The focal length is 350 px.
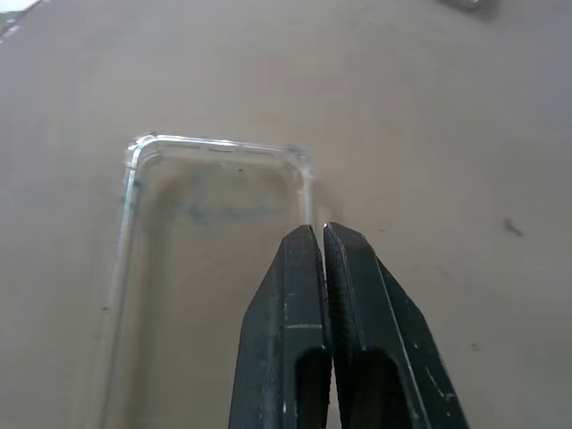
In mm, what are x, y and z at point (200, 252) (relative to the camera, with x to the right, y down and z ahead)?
(-27, 11, 110)

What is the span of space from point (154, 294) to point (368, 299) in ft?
0.217

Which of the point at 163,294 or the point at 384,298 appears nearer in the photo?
the point at 384,298

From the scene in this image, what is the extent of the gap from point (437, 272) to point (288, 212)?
0.184ft

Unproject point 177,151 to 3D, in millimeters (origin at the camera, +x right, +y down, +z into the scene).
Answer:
(-38, -23, 123)

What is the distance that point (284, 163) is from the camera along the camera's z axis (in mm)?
129

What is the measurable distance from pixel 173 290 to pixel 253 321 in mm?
47

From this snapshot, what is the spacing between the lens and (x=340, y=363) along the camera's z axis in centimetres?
6.1

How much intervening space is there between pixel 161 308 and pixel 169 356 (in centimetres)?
1.4

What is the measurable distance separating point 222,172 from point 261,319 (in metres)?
0.071

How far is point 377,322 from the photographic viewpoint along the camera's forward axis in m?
0.061

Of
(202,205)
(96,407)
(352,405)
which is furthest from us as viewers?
(202,205)

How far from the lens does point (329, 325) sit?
6.2cm

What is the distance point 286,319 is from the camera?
0.204ft

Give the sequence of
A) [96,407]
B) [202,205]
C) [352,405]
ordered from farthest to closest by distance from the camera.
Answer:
[202,205]
[96,407]
[352,405]

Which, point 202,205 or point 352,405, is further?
point 202,205

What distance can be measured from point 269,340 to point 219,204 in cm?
6.7

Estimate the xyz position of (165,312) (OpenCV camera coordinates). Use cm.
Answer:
(-3.4, 2.8, 10.1)

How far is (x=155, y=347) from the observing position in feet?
0.312

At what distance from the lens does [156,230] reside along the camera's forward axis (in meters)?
0.111

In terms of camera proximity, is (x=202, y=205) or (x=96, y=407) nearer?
(x=96, y=407)

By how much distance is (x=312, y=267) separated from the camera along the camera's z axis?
0.073 meters

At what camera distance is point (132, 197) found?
0.113 meters
